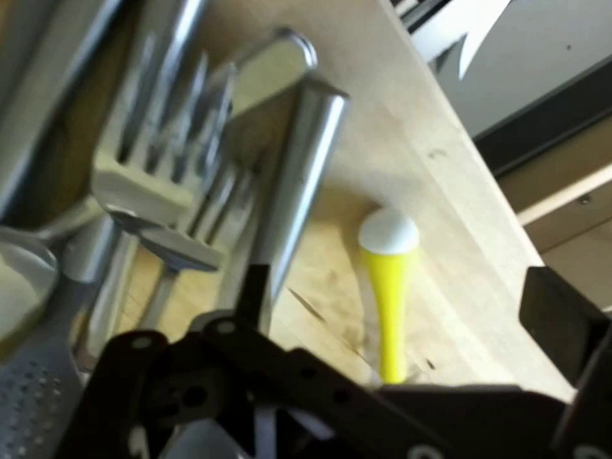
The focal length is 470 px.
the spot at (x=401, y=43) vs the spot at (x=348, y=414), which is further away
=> The spot at (x=401, y=43)
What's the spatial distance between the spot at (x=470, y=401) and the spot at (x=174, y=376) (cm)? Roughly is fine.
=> 7 cm
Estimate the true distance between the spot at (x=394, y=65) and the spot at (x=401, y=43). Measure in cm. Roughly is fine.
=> 1 cm
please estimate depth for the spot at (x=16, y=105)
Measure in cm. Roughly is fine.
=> 19 cm
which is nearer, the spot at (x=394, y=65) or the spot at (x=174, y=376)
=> The spot at (x=174, y=376)
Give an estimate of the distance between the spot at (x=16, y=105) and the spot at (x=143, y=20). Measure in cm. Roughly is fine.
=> 7 cm
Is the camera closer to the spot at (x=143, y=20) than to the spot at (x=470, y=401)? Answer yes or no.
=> No
